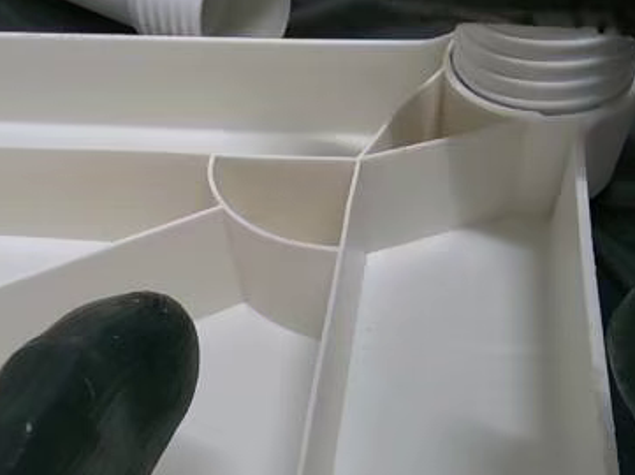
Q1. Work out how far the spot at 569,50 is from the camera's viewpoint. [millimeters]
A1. 157 millimeters

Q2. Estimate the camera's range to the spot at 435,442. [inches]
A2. 5.7 inches

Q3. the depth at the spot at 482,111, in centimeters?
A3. 17.7 centimeters

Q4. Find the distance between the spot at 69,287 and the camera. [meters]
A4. 0.165 meters

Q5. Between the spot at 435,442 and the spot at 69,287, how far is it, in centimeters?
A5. 8.9 centimeters

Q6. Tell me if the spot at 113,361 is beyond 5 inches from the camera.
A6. no

